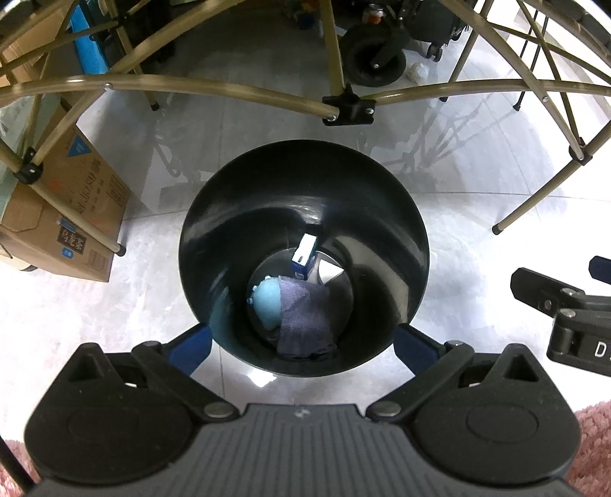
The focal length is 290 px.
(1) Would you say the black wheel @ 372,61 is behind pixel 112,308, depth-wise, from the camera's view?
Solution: Yes.
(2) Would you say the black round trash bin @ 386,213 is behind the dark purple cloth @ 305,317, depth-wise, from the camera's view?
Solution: No.
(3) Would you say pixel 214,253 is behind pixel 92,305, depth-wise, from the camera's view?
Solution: No.
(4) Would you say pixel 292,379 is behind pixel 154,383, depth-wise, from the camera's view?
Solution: Yes.
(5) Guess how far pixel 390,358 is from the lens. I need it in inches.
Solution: 18.6
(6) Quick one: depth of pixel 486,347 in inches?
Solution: 18.6
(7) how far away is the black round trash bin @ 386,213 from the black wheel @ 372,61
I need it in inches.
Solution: 21.6
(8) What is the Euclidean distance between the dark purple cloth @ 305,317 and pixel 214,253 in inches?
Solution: 8.1
